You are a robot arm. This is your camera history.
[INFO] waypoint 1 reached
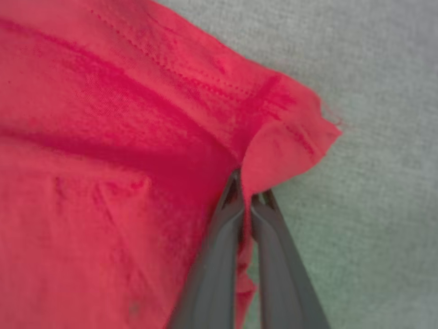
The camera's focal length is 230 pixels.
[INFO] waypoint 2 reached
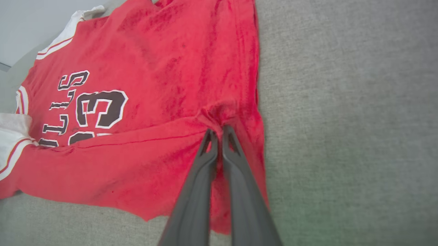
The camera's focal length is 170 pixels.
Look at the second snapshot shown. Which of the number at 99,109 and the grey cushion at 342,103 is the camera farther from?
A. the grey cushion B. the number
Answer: B. the number
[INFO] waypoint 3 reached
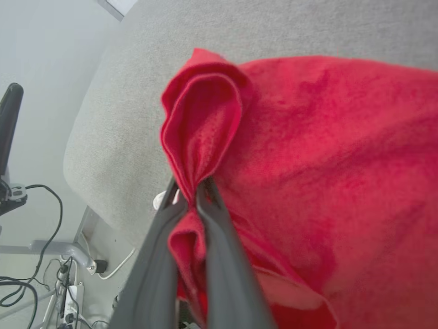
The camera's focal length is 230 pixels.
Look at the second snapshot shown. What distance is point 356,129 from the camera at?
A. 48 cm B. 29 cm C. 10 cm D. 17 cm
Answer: C. 10 cm
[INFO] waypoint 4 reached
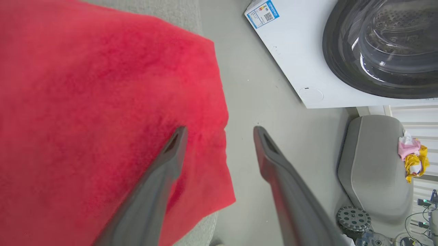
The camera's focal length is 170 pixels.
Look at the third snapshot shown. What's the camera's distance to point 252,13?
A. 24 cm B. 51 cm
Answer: A. 24 cm
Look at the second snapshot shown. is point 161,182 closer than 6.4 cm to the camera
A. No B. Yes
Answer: A. No
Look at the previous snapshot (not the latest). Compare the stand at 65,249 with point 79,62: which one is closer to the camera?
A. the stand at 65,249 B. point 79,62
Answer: B. point 79,62
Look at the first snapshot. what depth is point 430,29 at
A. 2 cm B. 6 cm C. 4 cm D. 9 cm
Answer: D. 9 cm
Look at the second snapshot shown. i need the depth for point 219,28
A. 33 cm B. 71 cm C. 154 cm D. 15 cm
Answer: D. 15 cm
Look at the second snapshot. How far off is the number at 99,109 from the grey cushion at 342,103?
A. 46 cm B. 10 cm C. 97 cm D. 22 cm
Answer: D. 22 cm
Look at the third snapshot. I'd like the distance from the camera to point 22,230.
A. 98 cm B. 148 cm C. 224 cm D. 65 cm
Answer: A. 98 cm
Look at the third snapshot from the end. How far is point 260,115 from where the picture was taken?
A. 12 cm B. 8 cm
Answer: A. 12 cm
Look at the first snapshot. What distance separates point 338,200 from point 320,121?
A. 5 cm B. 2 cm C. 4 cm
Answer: C. 4 cm
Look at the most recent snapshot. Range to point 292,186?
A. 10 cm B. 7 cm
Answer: B. 7 cm
